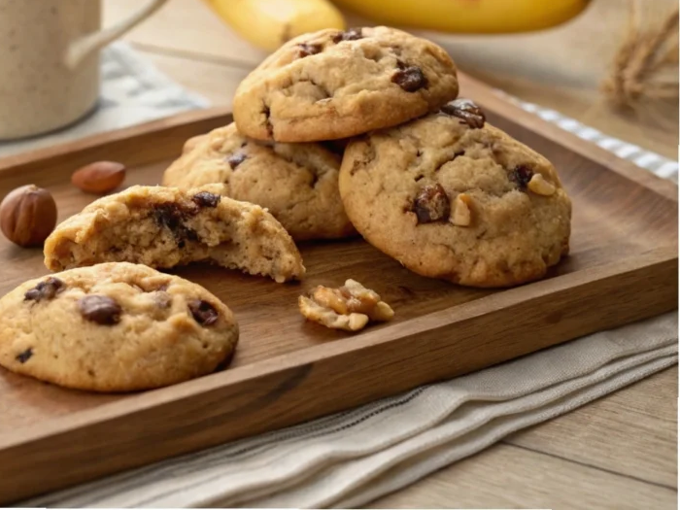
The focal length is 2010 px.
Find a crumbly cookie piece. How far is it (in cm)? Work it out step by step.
Location: (174, 233)
Edges: (54, 229), (291, 239)
Apparent span = sqrt((291 - 54)^2 + (239 - 229)^2) = 237 px
Actual span ≈ 6.4 cm
Depth = focal length * actual span / apparent span = 2010 * 6.4 / 237 = 54.3 cm
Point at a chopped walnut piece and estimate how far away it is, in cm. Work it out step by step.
Location: (344, 306)
Edges: (299, 304), (392, 309)
Apparent span = sqrt((392 - 299)^2 + (309 - 304)^2) = 93 px
Actual span ≈ 2.4 cm
Depth = focal length * actual span / apparent span = 2010 * 2.4 / 93 = 51.9 cm
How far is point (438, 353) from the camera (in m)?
0.512
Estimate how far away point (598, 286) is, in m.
0.535
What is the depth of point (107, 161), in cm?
61.4
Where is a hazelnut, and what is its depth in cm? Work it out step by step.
Location: (27, 215)
Edges: (15, 243), (42, 188)
Apparent span = sqrt((42 - 15)^2 + (243 - 188)^2) = 61 px
Actual span ≈ 1.7 cm
Depth = focal length * actual span / apparent span = 2010 * 1.7 / 61 = 56.0 cm
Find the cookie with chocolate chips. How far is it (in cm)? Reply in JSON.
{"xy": [110, 328], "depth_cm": 48.9}
